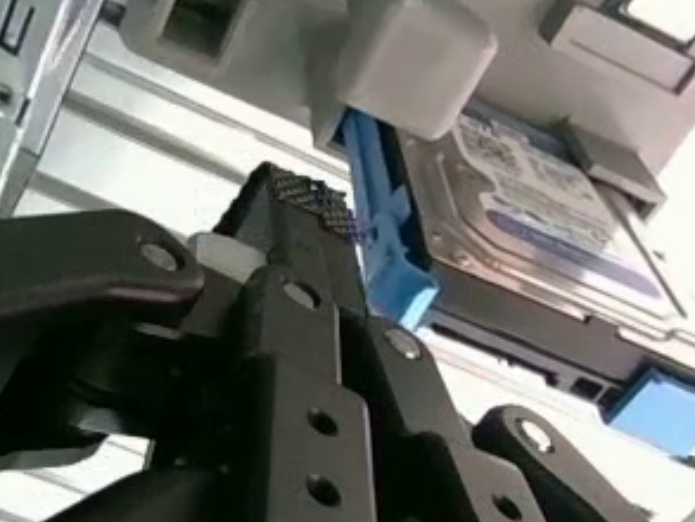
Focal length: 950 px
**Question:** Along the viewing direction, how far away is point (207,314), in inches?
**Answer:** About 4.6 in

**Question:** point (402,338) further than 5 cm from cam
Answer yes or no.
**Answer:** Yes

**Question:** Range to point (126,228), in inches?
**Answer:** About 4.4 in

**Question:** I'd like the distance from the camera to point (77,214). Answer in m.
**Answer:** About 0.109 m

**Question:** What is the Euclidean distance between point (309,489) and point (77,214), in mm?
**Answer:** About 46 mm

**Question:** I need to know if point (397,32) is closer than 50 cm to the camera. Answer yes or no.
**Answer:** Yes

